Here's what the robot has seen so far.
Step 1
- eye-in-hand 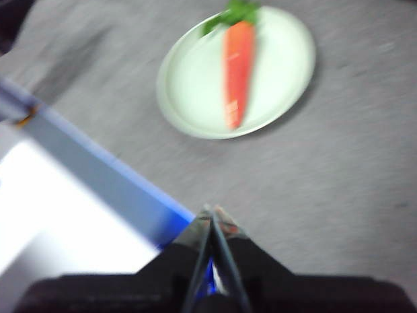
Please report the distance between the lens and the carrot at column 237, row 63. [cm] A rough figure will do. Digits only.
38
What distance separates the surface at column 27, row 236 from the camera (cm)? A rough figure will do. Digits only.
42
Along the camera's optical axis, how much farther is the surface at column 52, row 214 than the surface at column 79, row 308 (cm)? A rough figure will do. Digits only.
37
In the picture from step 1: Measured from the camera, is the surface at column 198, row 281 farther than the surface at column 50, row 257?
No
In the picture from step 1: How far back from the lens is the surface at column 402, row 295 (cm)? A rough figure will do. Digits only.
5
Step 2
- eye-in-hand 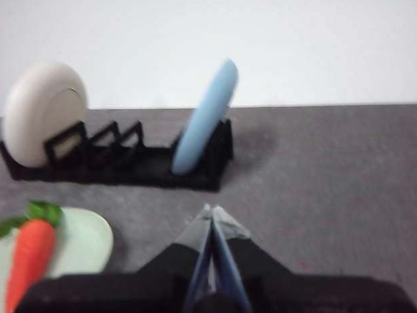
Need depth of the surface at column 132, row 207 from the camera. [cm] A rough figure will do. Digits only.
45
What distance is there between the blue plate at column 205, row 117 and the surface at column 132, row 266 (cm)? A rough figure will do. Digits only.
20
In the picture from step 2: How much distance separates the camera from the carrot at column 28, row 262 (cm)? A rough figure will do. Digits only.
33
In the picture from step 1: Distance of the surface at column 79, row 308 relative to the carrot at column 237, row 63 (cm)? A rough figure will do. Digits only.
37
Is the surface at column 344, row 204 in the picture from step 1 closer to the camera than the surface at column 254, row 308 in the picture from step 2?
No
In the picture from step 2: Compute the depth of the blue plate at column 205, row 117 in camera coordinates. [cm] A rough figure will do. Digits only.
39
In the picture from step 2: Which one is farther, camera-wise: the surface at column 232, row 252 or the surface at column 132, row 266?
surface at column 132, row 266
